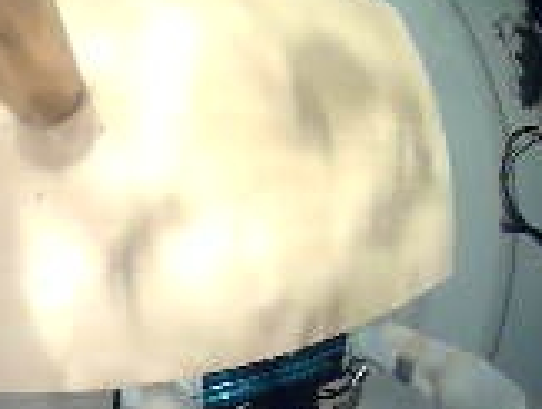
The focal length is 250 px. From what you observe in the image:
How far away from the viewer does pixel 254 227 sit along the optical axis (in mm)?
361

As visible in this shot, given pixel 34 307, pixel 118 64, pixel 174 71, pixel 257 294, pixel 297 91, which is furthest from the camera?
pixel 297 91

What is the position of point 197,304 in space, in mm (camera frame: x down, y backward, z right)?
(136, -315, -90)

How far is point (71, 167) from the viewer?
0.234 metres

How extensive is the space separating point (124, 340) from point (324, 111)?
47.5 cm

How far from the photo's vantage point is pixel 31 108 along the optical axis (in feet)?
0.536

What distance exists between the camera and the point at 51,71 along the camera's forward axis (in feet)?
0.505

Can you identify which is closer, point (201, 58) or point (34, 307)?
point (34, 307)

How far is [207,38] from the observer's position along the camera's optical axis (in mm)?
345

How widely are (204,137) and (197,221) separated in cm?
11.3

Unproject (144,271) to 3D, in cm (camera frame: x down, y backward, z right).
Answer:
(8.5, -27.8, -15.2)

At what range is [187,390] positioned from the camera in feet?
1.092

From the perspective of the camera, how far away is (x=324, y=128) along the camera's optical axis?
1.444 feet

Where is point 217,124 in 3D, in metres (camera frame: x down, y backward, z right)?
(-0.111, -0.340, -0.066)

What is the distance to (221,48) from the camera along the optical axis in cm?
35.4

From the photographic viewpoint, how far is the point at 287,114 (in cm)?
40.2

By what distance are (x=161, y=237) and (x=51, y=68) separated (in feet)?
0.760

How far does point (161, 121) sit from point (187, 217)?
0.133m

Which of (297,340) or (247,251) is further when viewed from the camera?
(297,340)

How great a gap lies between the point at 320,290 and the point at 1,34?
492mm

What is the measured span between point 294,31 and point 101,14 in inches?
12.84

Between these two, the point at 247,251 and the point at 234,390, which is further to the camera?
the point at 234,390

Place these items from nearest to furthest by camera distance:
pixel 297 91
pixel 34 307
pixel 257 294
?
pixel 34 307, pixel 257 294, pixel 297 91
